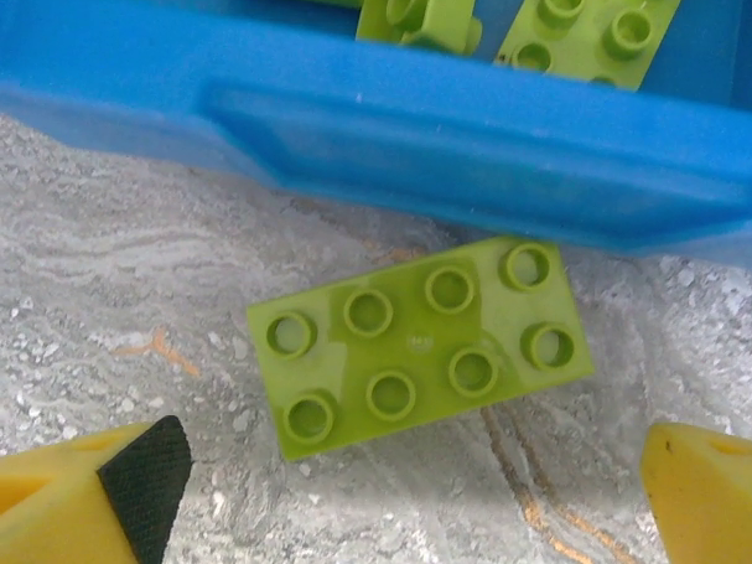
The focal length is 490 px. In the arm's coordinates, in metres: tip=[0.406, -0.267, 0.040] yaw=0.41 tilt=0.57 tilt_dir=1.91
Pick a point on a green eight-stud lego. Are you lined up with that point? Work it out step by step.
Green eight-stud lego: at (415, 342)
Going straight down, the gripper lands at: (405, 429)
Error right in the picture ≈ 0.002 m
Error up in the picture ≈ 0.021 m
Picture right, in the arm's axes = (cos(yaw), sin(yaw)) = (cos(0.41), sin(0.41)) = (0.917, 0.399)
Picture up, in the arm's axes = (-sin(yaw), cos(yaw)) = (-0.399, 0.917)
Move = error right × picture right + error up × picture up = 0.002 × (0.917, 0.399) + 0.021 × (-0.399, 0.917) = (-0.007, 0.020) m
New position = tip + move = (0.406, -0.267) + (-0.007, 0.020) = (0.399, -0.247) m
Distance to move = √((-0.007)² + 0.020²) = 0.021 m
Lined up (within 0.02 m)? 0.021 ≥ 0.02, so no
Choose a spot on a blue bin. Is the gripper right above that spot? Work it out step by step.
Blue bin: at (471, 169)
Going straight down, the gripper lands at: (405, 429)
Error right in the picture ≈ 0.008 m
Error up in the picture ≈ 0.046 m
Picture right, in the arm's axes = (cos(yaw), sin(yaw)) = (cos(0.41), sin(0.41)) = (0.917, 0.399)
Picture up, in the arm's axes = (-sin(yaw), cos(yaw)) = (-0.399, 0.917)
Move = error right × picture right + error up × picture up = 0.008 × (0.917, 0.399) + 0.046 × (-0.399, 0.917) = (-0.011, 0.045) m
New position = tip + move = (0.406, -0.267) + (-0.011, 0.045) = (0.395, -0.222) m
Distance to move = √((-0.011)² + 0.045²) = 0.046 m
Lined up (within 0.02 m)? 0.046 ≥ 0.02, so no
